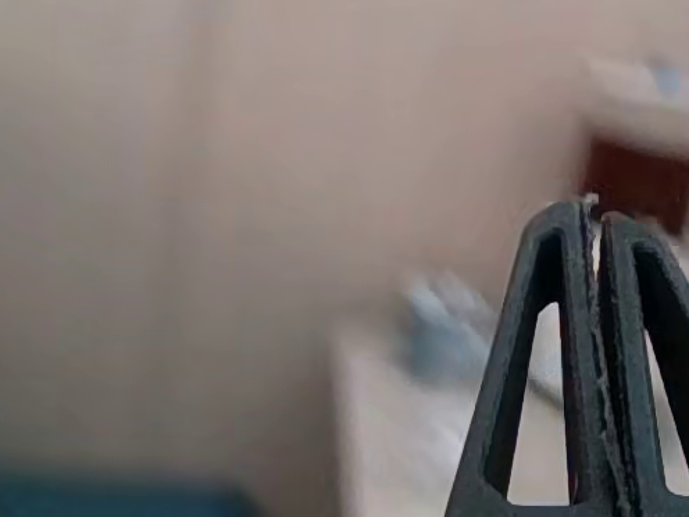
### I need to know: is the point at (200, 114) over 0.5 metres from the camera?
Yes

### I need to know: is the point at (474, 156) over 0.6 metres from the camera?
Yes

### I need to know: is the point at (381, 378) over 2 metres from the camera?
No

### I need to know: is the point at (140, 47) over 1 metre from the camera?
Yes

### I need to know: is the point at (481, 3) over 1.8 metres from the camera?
No

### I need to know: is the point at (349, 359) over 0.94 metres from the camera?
Yes

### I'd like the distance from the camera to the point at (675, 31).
1.33 metres

